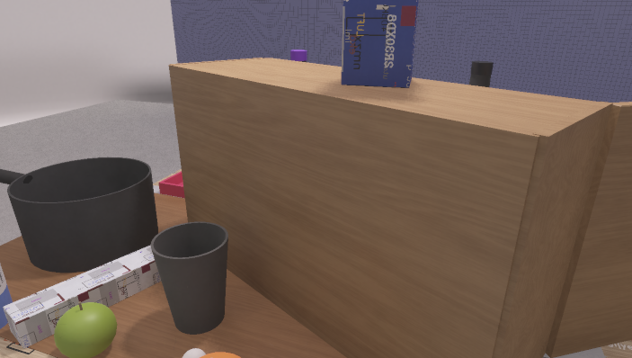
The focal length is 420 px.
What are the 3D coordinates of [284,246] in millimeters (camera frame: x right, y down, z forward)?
(-38, 83, 505)

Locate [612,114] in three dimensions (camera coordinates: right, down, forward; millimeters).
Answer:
(267, -58, 367)

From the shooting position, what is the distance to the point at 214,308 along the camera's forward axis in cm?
50.1

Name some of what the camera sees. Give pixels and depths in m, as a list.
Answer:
- box (89, 286): 0.532 m
- pot (80, 222): 0.600 m
- cup (193, 275): 0.464 m

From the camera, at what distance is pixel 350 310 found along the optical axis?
0.445 meters

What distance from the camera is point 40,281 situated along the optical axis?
23.89 inches

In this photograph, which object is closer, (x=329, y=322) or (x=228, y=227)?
(x=329, y=322)

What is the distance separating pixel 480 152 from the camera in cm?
29.3

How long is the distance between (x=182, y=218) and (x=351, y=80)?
48.9cm

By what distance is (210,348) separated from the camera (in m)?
0.484

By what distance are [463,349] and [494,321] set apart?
46 mm

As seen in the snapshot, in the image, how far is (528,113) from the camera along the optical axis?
32.5cm

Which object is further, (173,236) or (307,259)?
(173,236)

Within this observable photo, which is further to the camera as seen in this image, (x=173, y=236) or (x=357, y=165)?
(x=173, y=236)

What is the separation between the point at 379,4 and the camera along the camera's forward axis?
0.411 meters

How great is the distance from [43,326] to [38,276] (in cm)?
15.3

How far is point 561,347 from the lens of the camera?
0.462 metres

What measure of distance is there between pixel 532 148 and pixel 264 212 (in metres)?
0.330
